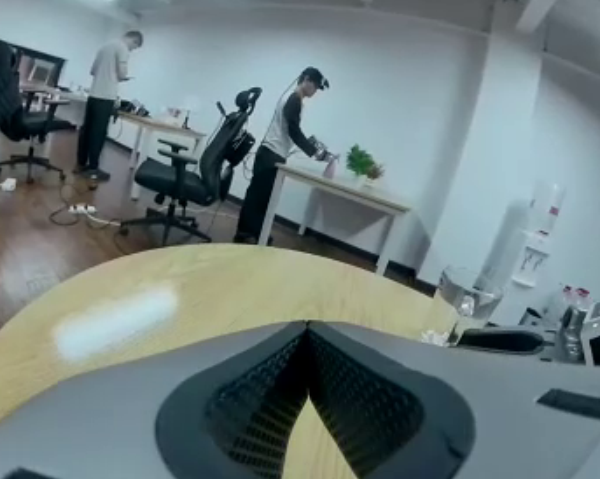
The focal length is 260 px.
The camera sees the spot at pixel column 462, row 119 at a depth of 206 centimetres.
Relative to the camera, the spot at pixel column 263, row 191 sits at a depth of 198 centimetres.
When the spot at pixel column 467, row 222 and the spot at pixel column 308, row 114 are compared by camera distance, the farther is the spot at pixel column 308, row 114.
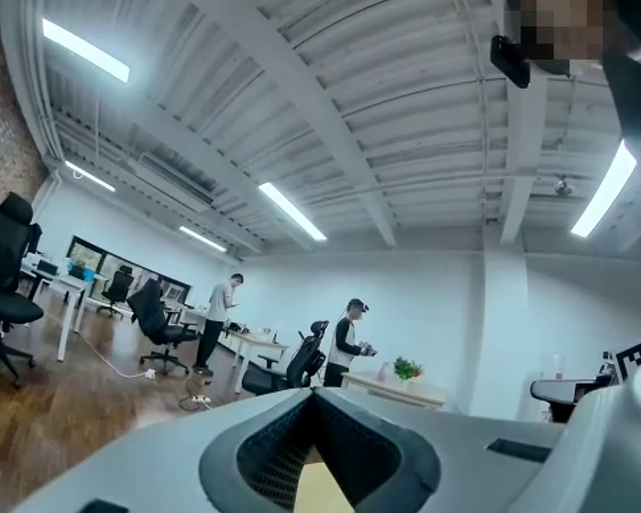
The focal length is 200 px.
The camera sees the spot at pixel column 471, row 284 at a depth of 225 centimetres.
Relative to the camera, the spot at pixel column 155, row 139 sits at a depth of 225 centimetres.
When the spot at pixel column 497, row 276 and the spot at pixel column 461, row 271 are compared by camera distance, the farther is the spot at pixel column 461, row 271.
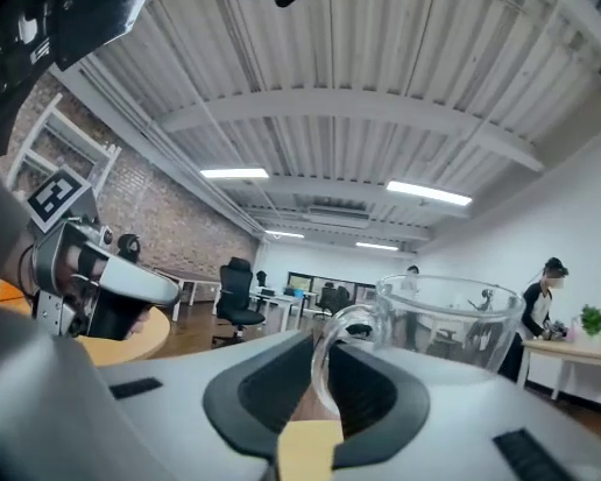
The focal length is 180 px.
The camera sees the spot at pixel column 311, row 280 at a depth of 489 centimetres.
Relative to the camera, the spot at pixel column 375, row 217 sits at a depth of 416 centimetres.
When the spot at pixel column 382, row 188 and the spot at pixel column 416, row 168 are compared by camera distance, the farther is the spot at pixel column 382, row 188.
